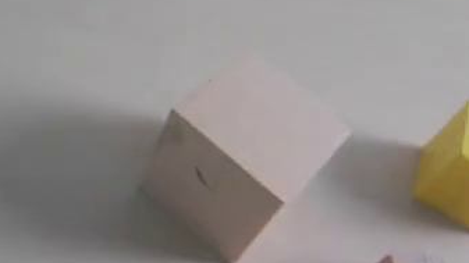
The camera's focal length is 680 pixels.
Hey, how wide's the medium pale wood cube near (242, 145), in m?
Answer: 0.105
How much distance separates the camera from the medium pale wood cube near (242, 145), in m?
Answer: 0.371
